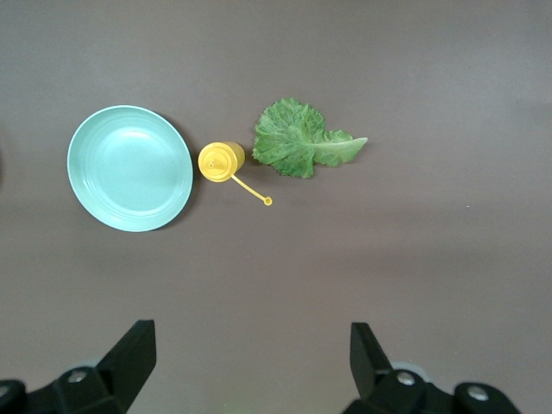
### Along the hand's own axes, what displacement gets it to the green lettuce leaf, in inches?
right 1.6; up 4.9; forward 14.6

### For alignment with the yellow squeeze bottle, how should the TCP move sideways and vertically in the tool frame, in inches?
left 2.1; up 3.6

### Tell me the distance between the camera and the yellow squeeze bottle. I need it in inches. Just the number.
15.5

